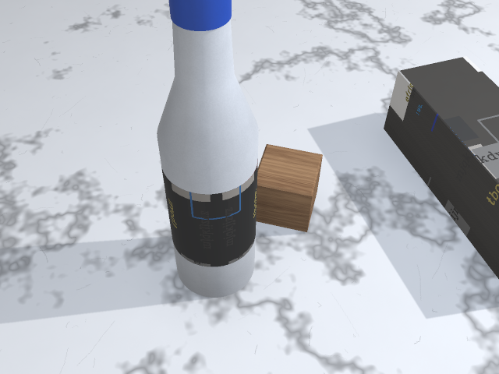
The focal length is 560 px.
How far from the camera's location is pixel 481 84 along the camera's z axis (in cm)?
47.4

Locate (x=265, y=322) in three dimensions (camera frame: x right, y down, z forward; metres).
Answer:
(0.011, 0.097, 0.396)

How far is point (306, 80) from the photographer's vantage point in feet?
1.930

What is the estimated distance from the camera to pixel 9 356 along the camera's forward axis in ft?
1.238

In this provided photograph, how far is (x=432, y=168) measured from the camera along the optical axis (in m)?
0.472

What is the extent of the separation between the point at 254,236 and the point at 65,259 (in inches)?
6.05

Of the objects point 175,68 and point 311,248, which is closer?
point 175,68

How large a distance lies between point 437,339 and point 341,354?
0.069m

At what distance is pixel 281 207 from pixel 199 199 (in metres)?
0.120

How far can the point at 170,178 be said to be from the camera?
330mm

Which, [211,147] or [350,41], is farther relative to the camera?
[350,41]

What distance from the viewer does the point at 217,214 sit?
1.114ft

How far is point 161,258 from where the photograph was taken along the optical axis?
43.3 centimetres

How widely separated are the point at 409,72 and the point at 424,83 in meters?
0.019

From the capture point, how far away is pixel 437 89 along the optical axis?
469 millimetres

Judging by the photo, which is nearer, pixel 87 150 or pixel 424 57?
pixel 87 150

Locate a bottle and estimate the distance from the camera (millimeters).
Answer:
(209,153), 304 millimeters

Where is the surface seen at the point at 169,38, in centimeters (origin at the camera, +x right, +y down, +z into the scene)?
(-9.2, -17.1, 63.9)
